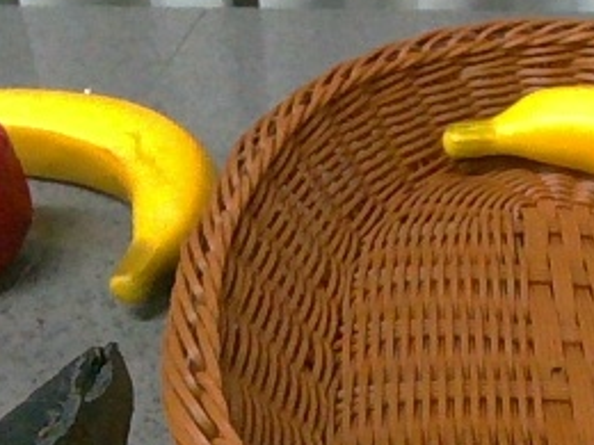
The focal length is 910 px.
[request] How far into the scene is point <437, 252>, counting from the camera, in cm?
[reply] 36.2
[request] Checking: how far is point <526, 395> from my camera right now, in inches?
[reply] 11.6
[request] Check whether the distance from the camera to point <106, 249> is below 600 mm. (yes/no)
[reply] Yes.
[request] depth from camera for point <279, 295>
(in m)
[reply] 0.313
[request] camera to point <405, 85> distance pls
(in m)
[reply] 0.401
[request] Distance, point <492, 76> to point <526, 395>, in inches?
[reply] 6.8
